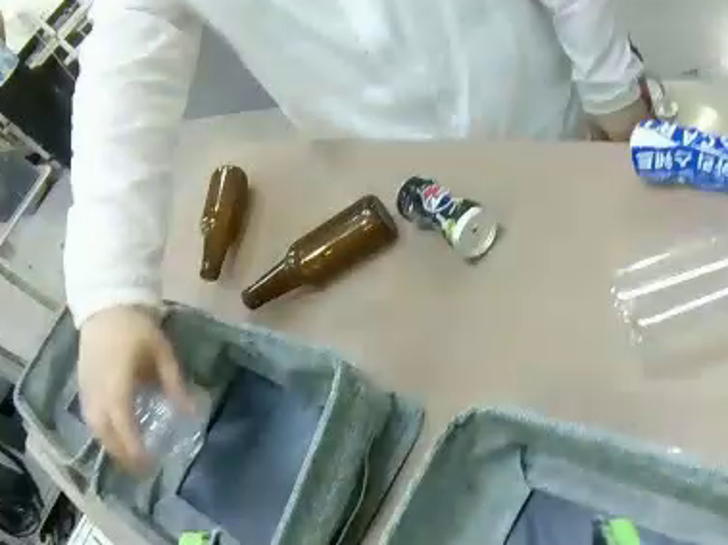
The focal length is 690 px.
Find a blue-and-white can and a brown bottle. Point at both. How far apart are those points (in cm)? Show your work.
Blue-and-white can: pixel (673, 152), depth: about 53.7 cm
Brown bottle: pixel (362, 229), depth: about 72.4 cm
Difference in the image plane: about 27.2 cm
Depth difference = 72.4 - 53.7 = 18.7 cm
Total distance = sqrt(difference in the image plane^2 + depth difference^2) = sqrt(27.2^2 + 18.7^2) = 33.0 cm
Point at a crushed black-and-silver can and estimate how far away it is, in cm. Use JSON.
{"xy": [429, 206], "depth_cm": 67.1}
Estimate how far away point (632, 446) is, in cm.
39.5
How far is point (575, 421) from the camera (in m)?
0.519
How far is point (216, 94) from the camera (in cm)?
377.5
